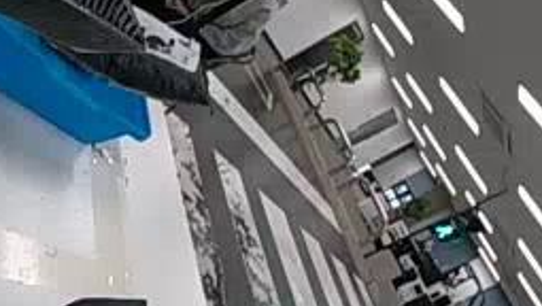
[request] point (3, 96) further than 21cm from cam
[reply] Yep
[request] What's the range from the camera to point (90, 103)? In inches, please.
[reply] 20.7
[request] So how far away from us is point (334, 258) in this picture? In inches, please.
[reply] 220.2
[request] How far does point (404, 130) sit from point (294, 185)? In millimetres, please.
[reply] 3137
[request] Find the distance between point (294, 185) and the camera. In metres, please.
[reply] 5.568
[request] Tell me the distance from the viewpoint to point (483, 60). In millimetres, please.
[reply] 5068
